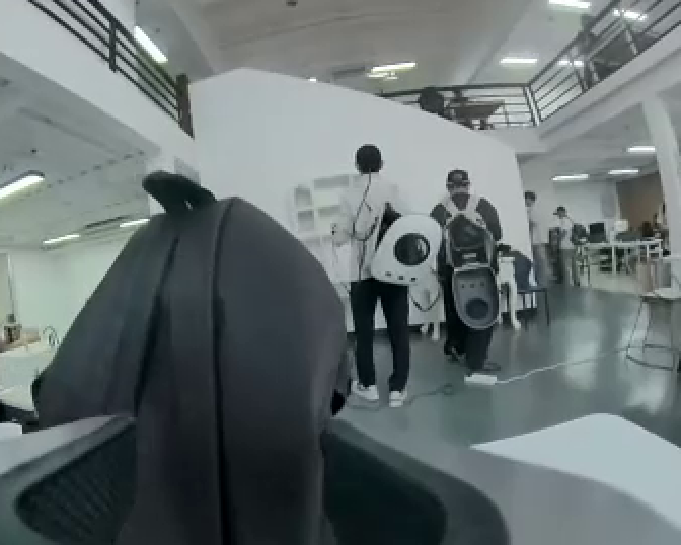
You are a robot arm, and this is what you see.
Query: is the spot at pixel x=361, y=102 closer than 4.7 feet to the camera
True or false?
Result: false
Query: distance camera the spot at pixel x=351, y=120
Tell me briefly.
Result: That's 11.2 feet.
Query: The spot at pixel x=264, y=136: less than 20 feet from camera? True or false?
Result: true
